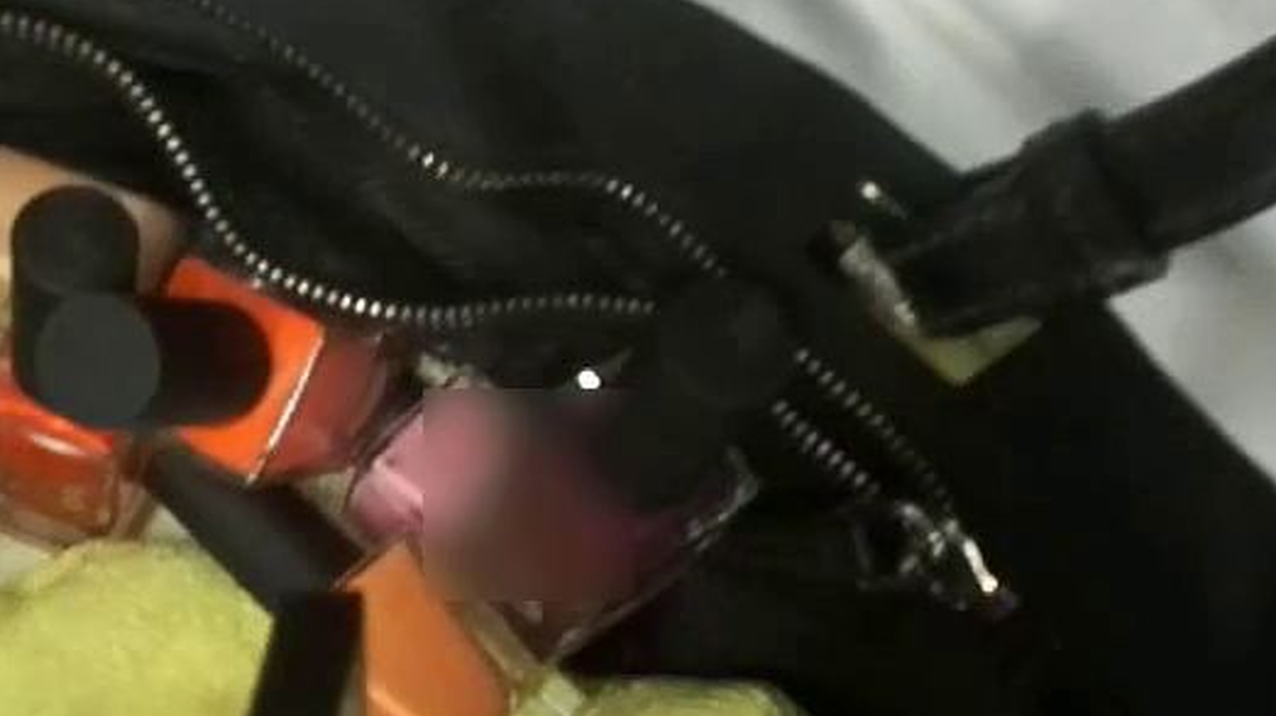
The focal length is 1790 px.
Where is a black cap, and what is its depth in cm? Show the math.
Location: (693, 387)
Edges: (635, 350), (740, 431)
Span in the image = √((740 - 635)² + (431 - 350)²) = 133 px
Physical span ≈ 1.6 cm
Distance from the camera = focal length · physical span / span in the image = 1790 · 1.6 / 133 = 21.5 cm
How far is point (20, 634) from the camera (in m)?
0.269
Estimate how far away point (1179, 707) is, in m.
0.218
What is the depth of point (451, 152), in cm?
23.0
